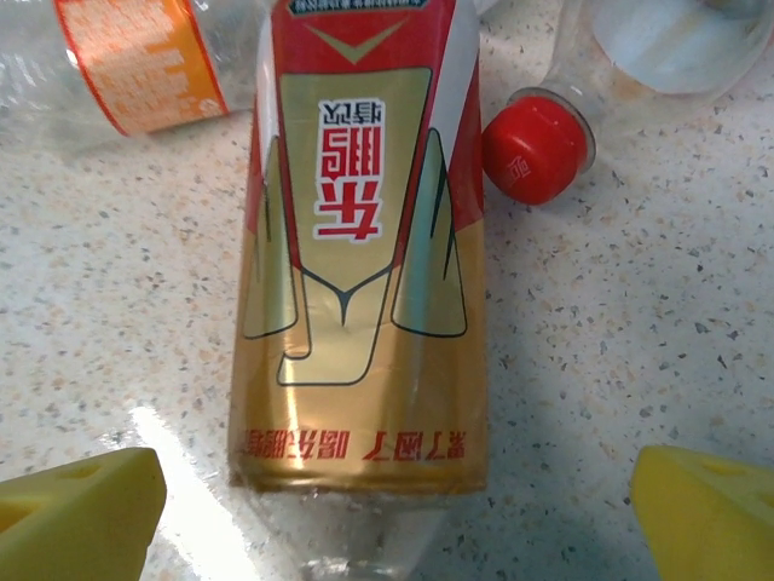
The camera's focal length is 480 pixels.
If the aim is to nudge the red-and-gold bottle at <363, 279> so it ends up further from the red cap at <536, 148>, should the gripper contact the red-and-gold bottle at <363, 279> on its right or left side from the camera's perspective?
right
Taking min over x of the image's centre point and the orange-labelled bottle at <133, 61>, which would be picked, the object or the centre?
the object
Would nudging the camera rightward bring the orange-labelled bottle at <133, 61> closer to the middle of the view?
no
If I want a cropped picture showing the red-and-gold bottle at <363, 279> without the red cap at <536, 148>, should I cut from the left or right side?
right
